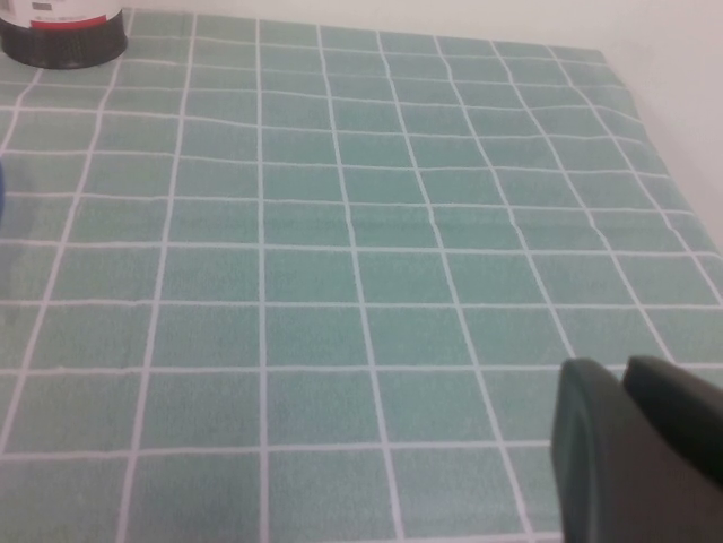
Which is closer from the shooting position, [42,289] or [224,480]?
[224,480]

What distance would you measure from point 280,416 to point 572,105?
354mm

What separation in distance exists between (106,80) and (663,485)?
17.45 inches

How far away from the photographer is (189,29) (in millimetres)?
514

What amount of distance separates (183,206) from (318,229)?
0.073 metres

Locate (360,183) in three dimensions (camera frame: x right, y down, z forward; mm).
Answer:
(5, -56, 402)

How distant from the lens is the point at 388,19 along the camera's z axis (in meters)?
0.555

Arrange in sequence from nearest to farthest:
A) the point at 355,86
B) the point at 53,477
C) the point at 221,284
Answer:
the point at 53,477 < the point at 221,284 < the point at 355,86

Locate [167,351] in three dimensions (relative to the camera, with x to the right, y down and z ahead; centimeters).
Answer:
(-7.9, 3.1, 29.3)

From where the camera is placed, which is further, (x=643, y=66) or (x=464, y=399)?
(x=643, y=66)

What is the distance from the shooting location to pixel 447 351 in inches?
12.42

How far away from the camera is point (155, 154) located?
0.394 metres

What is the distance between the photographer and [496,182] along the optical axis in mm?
422

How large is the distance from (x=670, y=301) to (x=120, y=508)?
0.287m

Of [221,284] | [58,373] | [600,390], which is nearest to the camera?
[600,390]

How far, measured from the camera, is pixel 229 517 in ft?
0.799

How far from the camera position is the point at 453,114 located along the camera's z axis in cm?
47.6

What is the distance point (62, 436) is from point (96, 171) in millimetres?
170

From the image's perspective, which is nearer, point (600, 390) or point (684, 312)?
point (600, 390)

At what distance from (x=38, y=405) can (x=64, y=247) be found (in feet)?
0.304

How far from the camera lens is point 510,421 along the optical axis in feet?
0.957

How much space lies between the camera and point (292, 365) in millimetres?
296

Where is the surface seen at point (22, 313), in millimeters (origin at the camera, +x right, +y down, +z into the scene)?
(-142, 15, 296)
